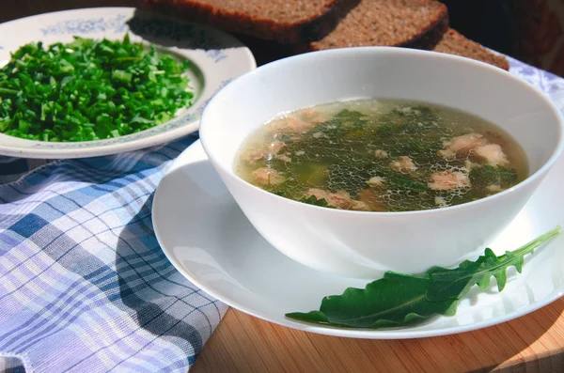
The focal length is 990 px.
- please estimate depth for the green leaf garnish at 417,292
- 384 mm
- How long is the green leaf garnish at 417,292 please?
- 110 mm
